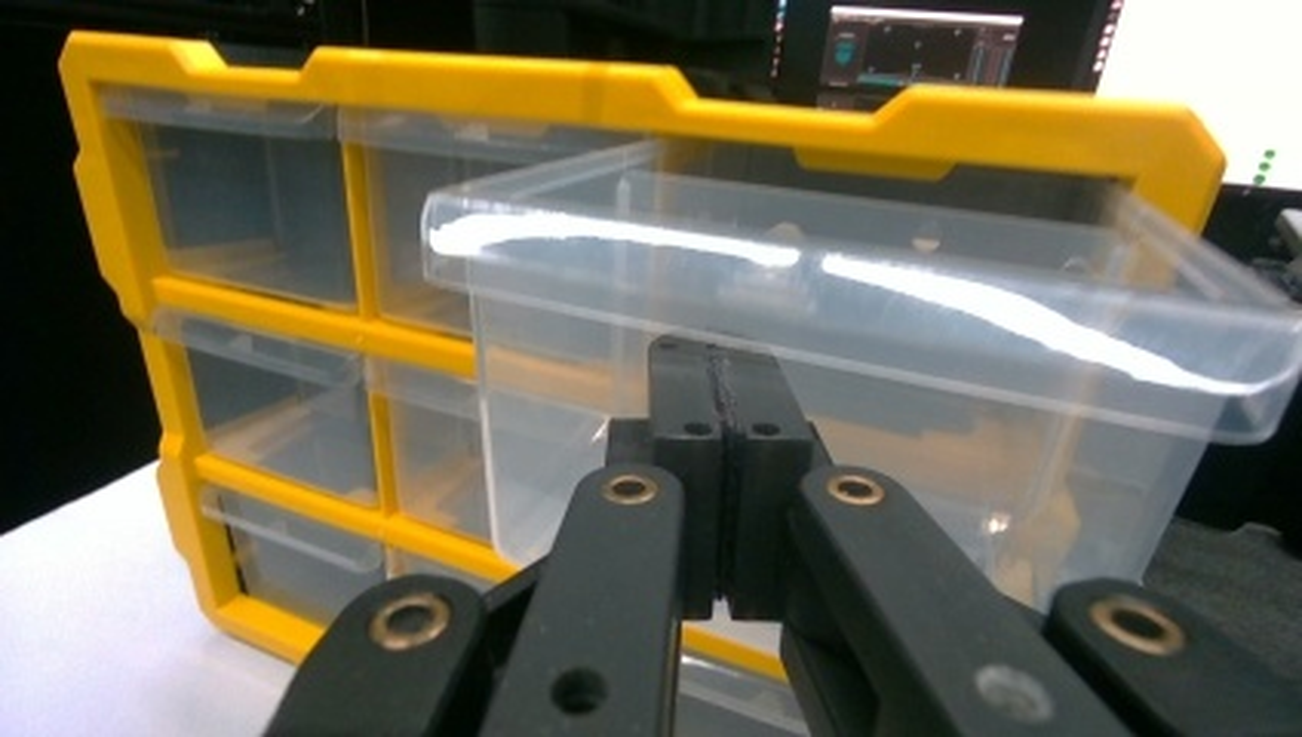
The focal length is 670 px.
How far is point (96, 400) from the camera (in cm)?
115.4
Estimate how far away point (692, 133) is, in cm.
18.7
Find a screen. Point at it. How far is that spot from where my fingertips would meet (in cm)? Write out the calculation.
Where the fingertips would meet: at (702, 419), depth ≈ 11.2 cm
Screen: at (922, 47), depth ≈ 130.6 cm
Forward = object depth − fingertip depth = 130.6 − 11.2 = 119.4 cm
Right of the fingertips ≈ 53.2 cm
Down from the fingertips ≈ -64.5 cm
Distance = √(forward² + right² + down²) = √(119.4² + 53.2² + (-64.5)²) = 145.8 cm
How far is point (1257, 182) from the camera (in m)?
1.119
